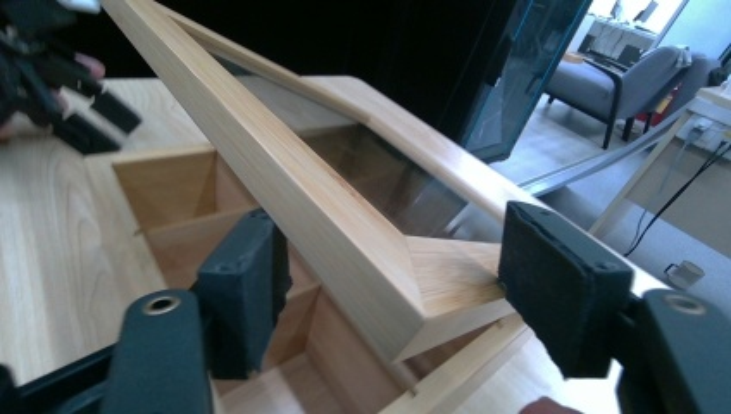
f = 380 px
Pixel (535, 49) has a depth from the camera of 1.70 m.
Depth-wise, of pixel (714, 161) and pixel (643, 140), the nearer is pixel (714, 161).
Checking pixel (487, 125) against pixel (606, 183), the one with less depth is pixel (487, 125).
